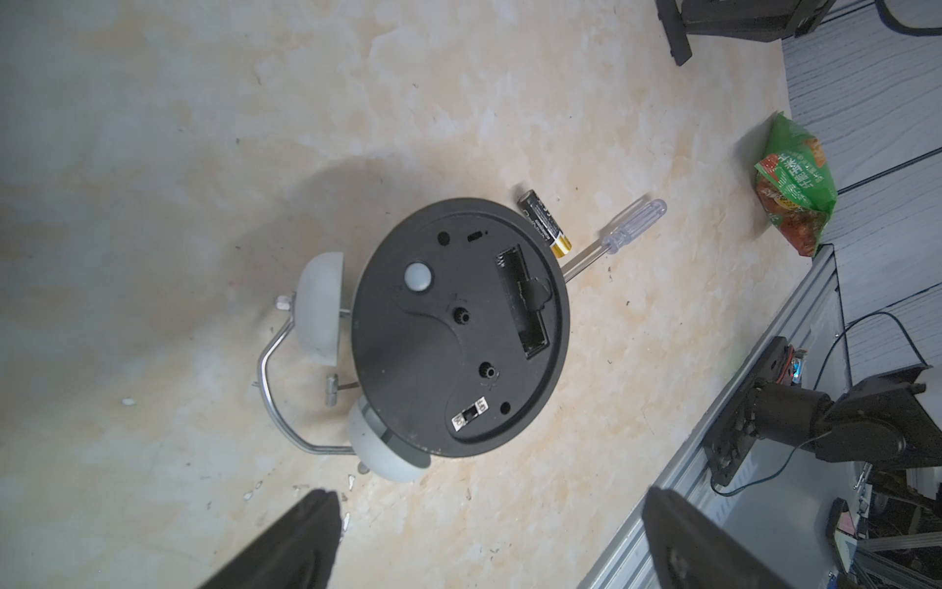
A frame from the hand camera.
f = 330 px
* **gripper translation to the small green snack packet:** right: 32.2 centimetres / up: 3.9 centimetres / forward: 28.8 centimetres
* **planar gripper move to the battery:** right: 3.4 centimetres / up: 4.7 centimetres
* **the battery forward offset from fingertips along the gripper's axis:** 16.0 centimetres
